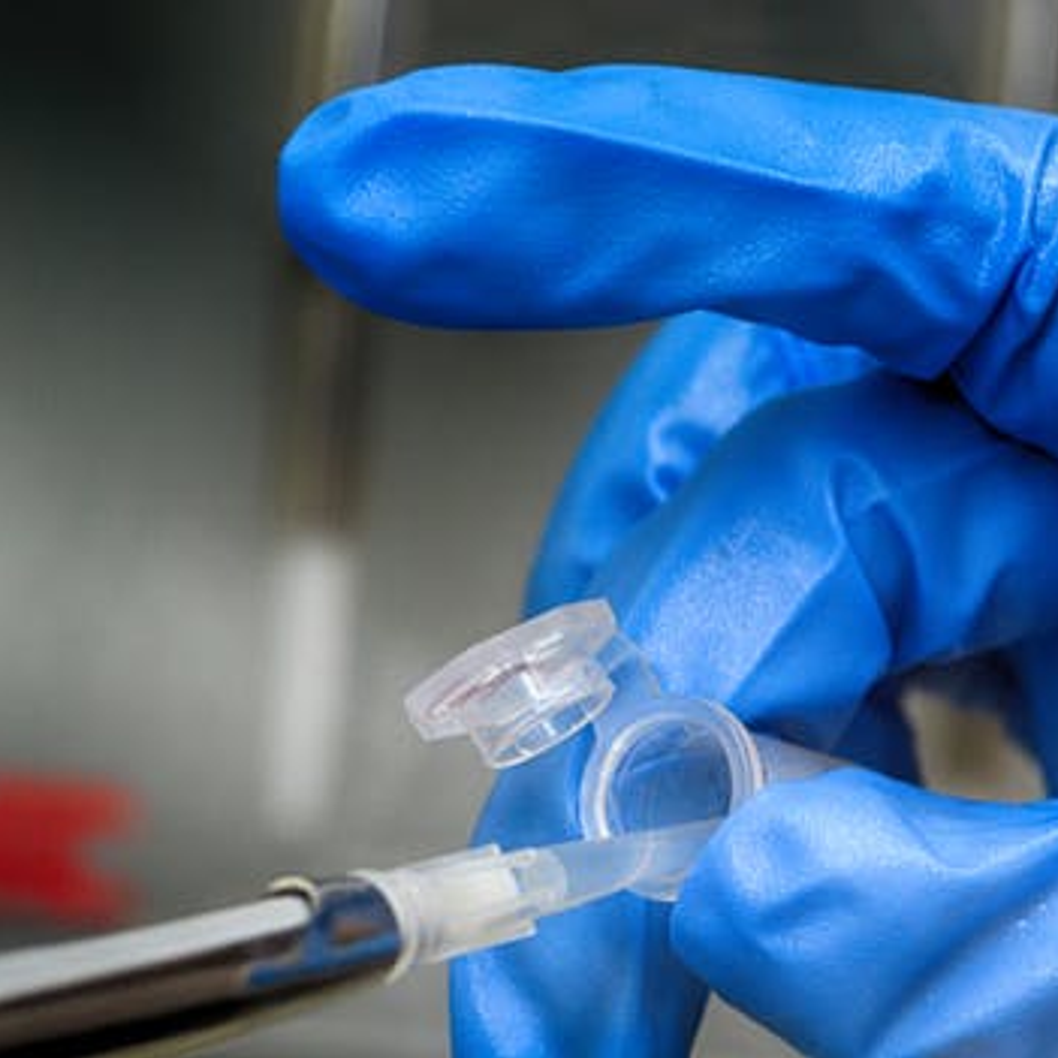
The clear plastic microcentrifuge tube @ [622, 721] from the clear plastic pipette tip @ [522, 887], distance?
15 mm.
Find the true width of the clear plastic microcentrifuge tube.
12 mm.
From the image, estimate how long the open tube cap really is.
14 mm.
